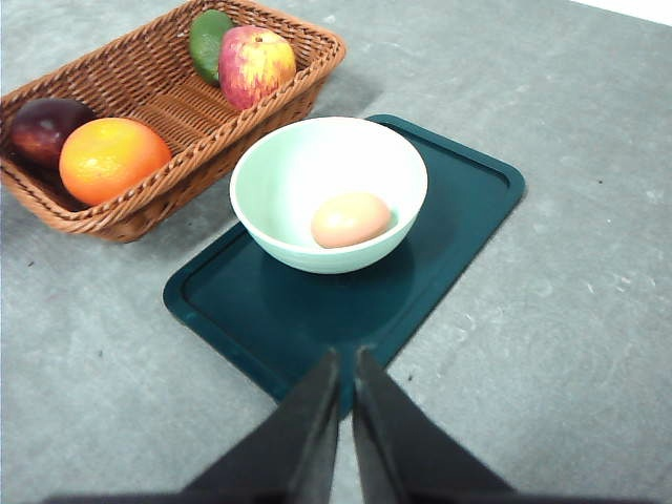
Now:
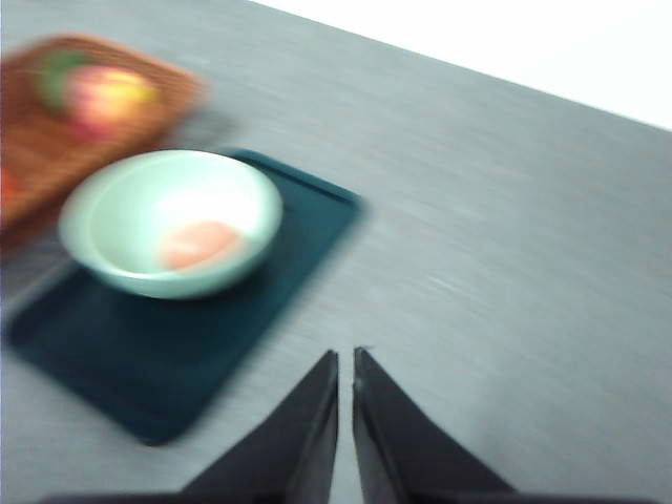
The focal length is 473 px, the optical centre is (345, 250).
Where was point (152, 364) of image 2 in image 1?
[303, 339]
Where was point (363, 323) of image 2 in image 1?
[524, 316]
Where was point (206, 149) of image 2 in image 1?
[347, 115]
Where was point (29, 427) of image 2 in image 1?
[190, 390]
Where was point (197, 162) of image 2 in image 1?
[349, 129]
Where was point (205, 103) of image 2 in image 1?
[345, 65]
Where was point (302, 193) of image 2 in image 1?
[451, 165]
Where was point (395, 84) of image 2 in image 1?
[555, 40]
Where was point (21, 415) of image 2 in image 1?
[182, 377]
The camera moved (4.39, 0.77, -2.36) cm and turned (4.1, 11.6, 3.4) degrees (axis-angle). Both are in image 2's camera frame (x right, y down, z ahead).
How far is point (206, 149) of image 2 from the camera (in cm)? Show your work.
In image 1: (347, 115)
Lens distortion: small
With the camera's turn undone = (347, 115) rotated by (-4.1, -11.6, -3.4) degrees = (244, 152)
Disparity in x = 244 - 206 = 38 px
Pixels from centre = 244 - 345 = -101 px
Depth = (focal length * move right - pixels from centre * move ahead) / disparity = (473 * 4.39 - (-101) * (-2.36)) / 38 = (2076.47 - 238.36) / 38 = 1838.11 / 38 = 48.4 cm
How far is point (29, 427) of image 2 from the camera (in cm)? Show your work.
In image 1: (190, 390)
Lens distortion: small
With the camera's turn undone = (190, 390) rotated by (-4.1, -11.6, -3.4) degrees = (80, 456)
Disparity in x = 80 - 29 = 51 px
Pixels from centre = 80 - 345 = -265 px
Depth = (focal length * move right - pixels from centre * move ahead) / disparity = (473 * 4.39 - (-265) * (-2.36)) / 51 = (2076.47 - 625.4) / 51 = 1451.07 / 51 = 28.5 cm
